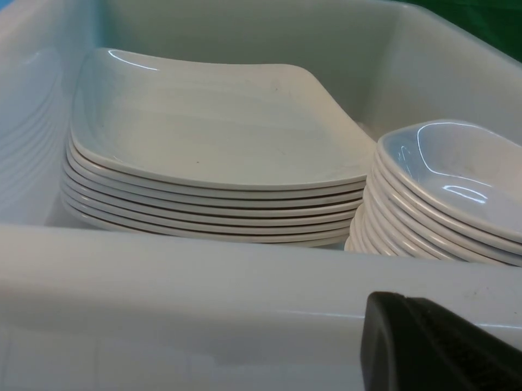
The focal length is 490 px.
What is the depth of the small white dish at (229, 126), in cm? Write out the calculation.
Real size ≈ 23.3 cm
Edge pixels: (73, 110), (368, 137)
Size in the image = sqrt((368 - 73)^2 + (137 - 110)^2) = 296 px
Depth = focal length * real size / size in the image = 490 * 23.3 / 296 = 38.6 cm
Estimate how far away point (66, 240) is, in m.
0.145
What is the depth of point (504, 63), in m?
0.383
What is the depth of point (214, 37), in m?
0.546
